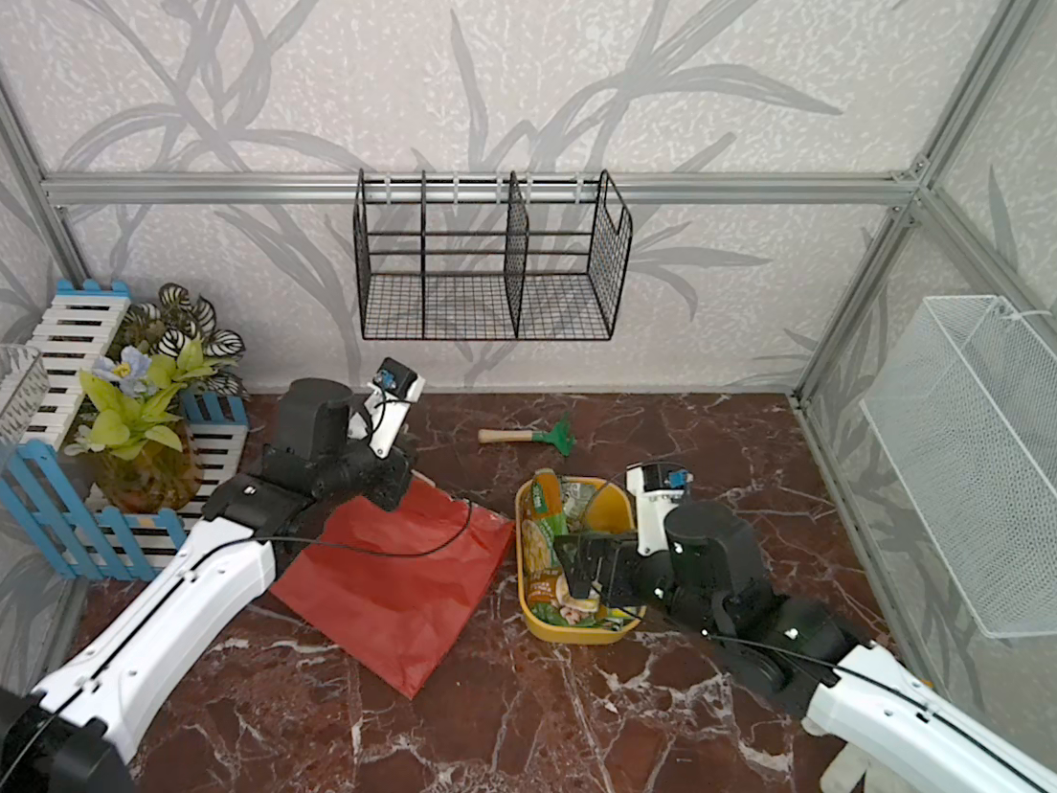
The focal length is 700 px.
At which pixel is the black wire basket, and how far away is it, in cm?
(438, 256), 106.2 cm
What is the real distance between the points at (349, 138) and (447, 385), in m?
0.46
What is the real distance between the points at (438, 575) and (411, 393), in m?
0.28
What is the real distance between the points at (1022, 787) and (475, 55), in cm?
87.0
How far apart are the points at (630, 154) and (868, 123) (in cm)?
30.5
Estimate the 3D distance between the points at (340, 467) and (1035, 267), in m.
0.82
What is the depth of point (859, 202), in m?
1.01
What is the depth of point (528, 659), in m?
0.93
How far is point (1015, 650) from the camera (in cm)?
83.8
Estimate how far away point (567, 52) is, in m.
0.86
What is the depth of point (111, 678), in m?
0.45
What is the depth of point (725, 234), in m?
1.05
